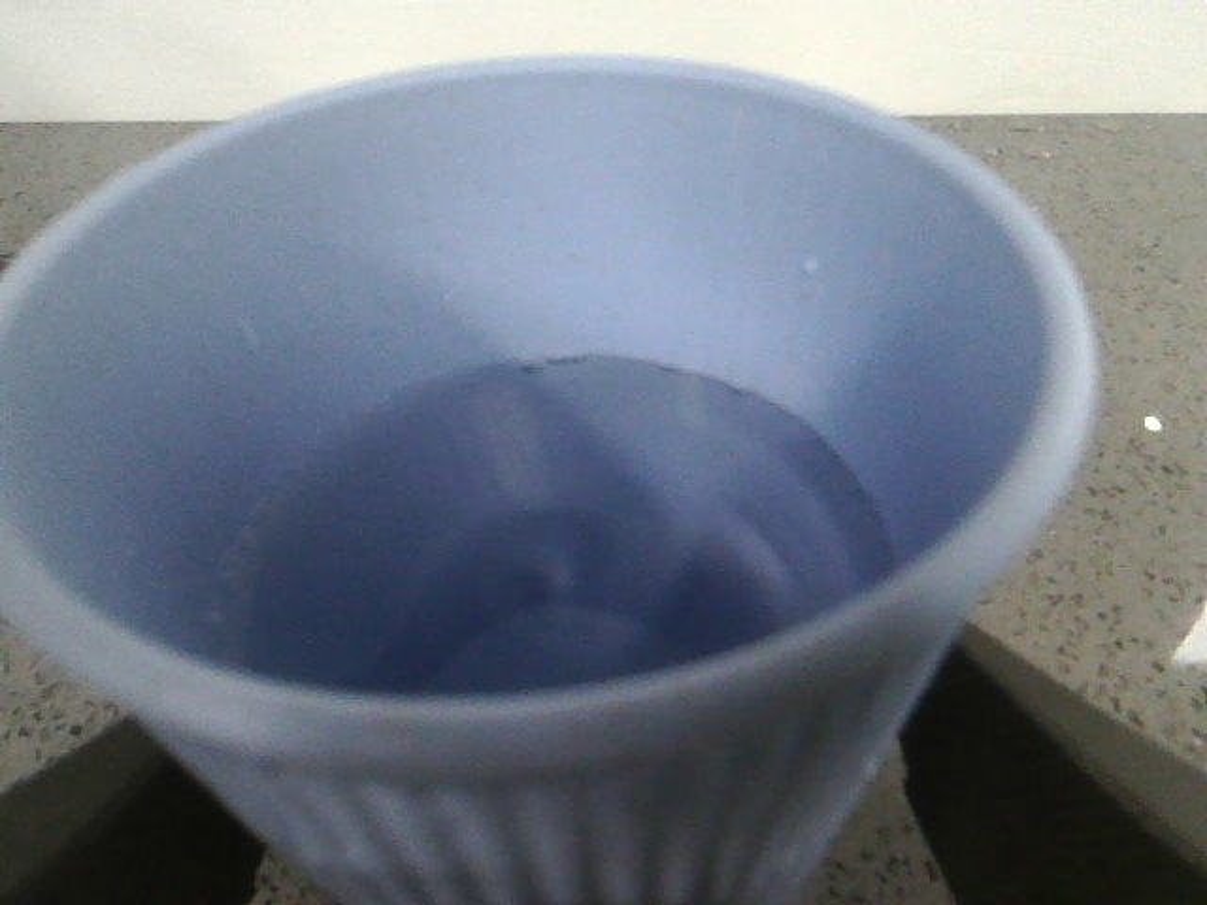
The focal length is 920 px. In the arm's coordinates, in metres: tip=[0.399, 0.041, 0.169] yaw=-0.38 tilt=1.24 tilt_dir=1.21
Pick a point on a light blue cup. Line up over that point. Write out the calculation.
Light blue cup: at (768, 236)
Where the gripper would land: (619, 709)
Error right in the image ≈ 0.023 m
Error up in the image ≈ 0.030 m
Image right, in the arm's axes = (cos(yaw), sin(yaw)) = (cos(-0.38), sin(-0.38)) = (0.929, -0.371)
Image up, in the arm's axes = (-sin(yaw), cos(yaw)) = (0.371, 0.929)
Move = error right * image right + error up * image up = 0.023 * (0.929, -0.371) + 0.030 * (0.371, 0.929) = (0.032, 0.019) m
Goal = tip + move = (0.399, 0.041) + (0.032, 0.019) = (0.431, 0.060) m
Length of the move = sqrt(0.032^2 + 0.019^2) = 0.037 m
Lined up to begin with (within 0.02 m)? 0.037 >= 0.02, so no
